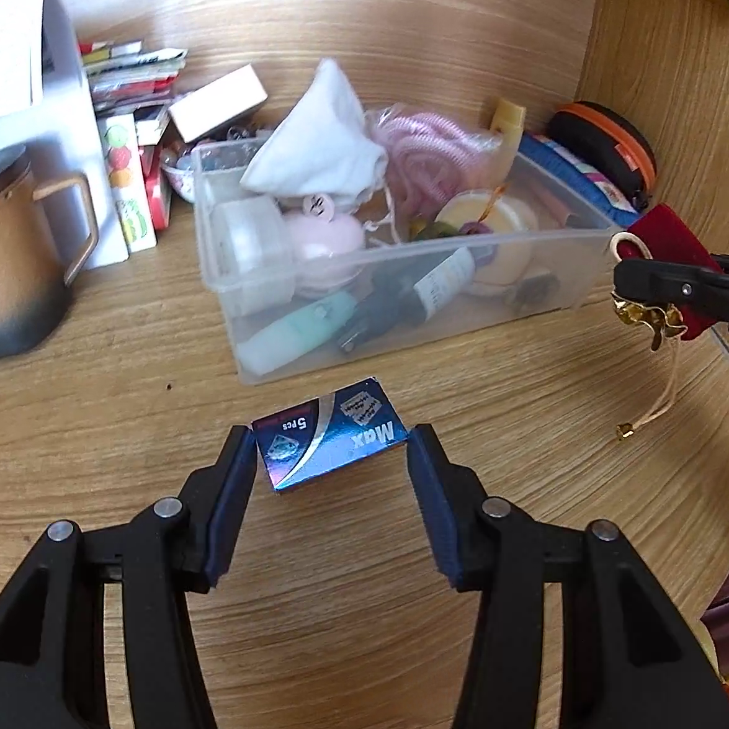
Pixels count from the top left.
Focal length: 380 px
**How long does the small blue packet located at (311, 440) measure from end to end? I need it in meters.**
0.047 m

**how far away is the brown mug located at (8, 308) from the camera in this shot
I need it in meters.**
0.163 m

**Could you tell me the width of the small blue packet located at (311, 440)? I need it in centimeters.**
2.5 cm

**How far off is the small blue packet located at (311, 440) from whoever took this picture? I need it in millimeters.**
123 mm

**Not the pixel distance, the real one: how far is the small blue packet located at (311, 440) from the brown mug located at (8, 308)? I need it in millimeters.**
195 mm

